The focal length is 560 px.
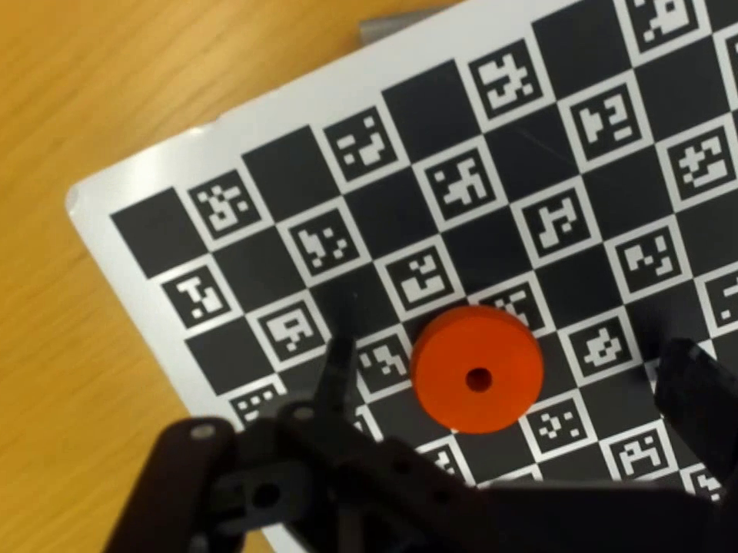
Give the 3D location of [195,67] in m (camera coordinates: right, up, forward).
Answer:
(-0.049, 0.060, 0.166)

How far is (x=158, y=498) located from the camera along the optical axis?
0.092 metres

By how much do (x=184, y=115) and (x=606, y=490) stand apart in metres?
0.147

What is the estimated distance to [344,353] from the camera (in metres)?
0.144

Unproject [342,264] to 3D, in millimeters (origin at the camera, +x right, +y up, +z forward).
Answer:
(-7, 3, 157)

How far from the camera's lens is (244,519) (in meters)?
0.114

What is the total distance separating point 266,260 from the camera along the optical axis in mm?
158

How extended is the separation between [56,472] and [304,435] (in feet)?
0.462

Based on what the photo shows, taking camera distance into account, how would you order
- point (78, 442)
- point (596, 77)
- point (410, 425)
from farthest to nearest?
point (78, 442) > point (410, 425) > point (596, 77)

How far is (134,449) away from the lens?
198 millimetres

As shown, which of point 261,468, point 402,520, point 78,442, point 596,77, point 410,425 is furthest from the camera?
point 78,442

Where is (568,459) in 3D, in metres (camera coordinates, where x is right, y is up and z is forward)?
(0.062, -0.057, 0.171)

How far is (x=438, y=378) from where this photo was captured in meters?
0.154

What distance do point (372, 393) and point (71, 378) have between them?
10.3 centimetres

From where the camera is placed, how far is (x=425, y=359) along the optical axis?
15.3 cm

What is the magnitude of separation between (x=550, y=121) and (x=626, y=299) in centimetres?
5.5

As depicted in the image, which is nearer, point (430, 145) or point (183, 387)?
point (430, 145)

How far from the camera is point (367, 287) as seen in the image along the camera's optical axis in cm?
15.8

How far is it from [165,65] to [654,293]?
0.153 meters

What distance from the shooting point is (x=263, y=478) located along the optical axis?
112 millimetres

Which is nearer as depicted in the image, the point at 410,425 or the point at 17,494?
the point at 410,425

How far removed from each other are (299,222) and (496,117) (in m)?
0.058

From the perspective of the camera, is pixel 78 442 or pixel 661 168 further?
pixel 78 442
